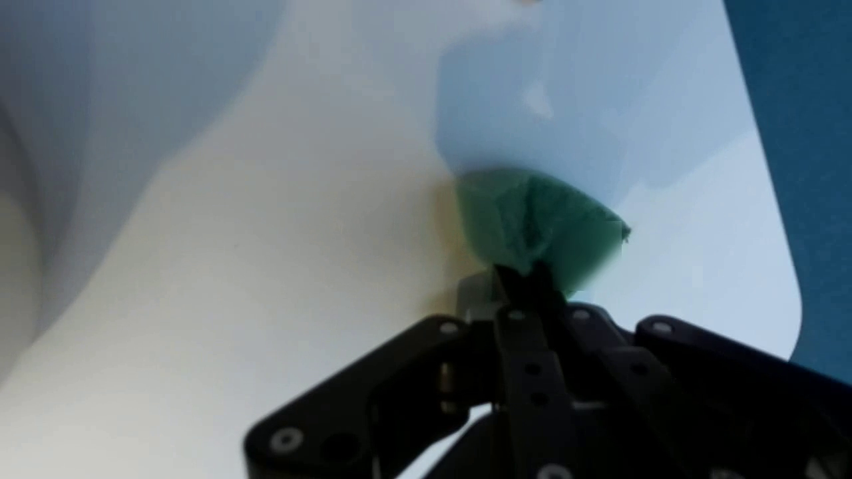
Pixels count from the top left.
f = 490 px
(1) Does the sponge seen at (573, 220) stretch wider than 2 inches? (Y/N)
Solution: N
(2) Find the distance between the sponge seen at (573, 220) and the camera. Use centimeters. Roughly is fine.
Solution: 16
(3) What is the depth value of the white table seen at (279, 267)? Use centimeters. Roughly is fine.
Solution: 16
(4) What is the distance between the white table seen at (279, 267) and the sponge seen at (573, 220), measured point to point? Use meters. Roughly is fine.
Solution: 0.10
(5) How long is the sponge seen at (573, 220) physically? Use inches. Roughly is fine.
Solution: 2
